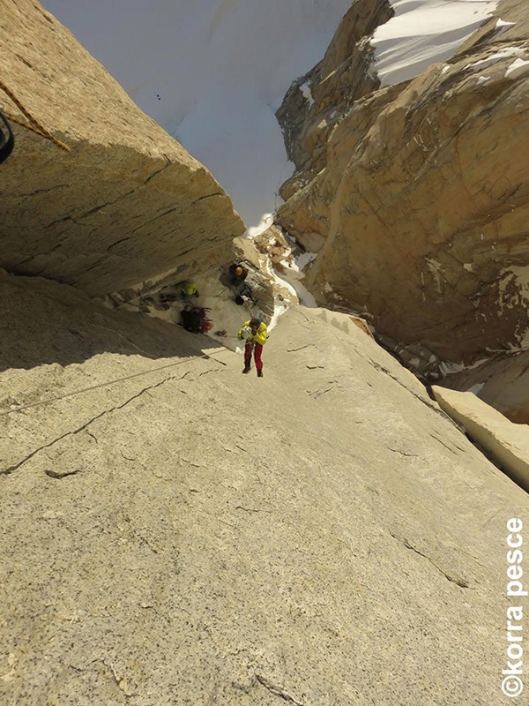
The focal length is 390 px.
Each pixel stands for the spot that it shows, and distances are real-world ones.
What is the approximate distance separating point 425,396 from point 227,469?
21.8 ft

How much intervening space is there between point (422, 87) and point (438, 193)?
2.97m

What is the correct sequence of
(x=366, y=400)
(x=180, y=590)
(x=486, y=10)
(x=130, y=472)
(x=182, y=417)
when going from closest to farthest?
(x=180, y=590) → (x=130, y=472) → (x=182, y=417) → (x=366, y=400) → (x=486, y=10)

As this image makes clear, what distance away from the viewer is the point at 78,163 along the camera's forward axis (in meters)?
2.99

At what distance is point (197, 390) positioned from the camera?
4.18 meters

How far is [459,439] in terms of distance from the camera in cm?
678

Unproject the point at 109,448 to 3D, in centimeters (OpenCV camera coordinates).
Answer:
(-110, 68, 278)

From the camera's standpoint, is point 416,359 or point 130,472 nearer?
point 130,472

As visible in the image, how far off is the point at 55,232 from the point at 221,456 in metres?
2.79

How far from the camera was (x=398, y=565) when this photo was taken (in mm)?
2924

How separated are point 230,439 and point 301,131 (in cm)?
2315

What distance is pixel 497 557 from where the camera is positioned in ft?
12.4

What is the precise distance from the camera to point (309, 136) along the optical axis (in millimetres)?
19734

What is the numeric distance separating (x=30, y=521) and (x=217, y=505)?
113 cm

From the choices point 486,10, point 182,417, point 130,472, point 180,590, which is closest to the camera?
point 180,590

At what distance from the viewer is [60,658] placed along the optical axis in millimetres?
1665

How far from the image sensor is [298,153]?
2241 cm

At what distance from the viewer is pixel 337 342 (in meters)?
8.02

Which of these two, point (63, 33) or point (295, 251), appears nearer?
point (63, 33)

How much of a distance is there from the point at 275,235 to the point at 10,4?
16366 millimetres

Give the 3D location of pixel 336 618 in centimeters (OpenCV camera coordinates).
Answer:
(42, 156, 230)

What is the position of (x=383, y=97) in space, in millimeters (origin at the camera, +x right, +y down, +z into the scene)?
(4079, -8780, 13422)

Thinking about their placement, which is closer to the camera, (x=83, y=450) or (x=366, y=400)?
(x=83, y=450)
